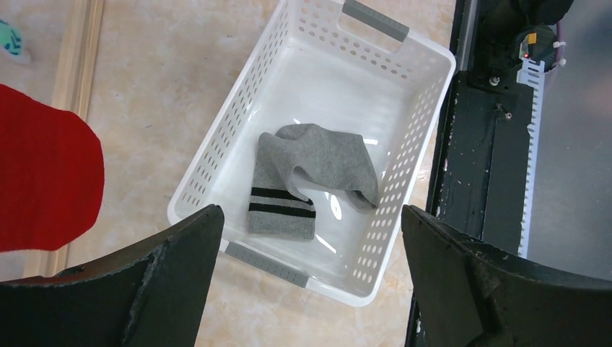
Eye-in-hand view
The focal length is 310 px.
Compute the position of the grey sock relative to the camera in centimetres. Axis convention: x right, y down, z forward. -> [-0.5, -3.2, 38.5]
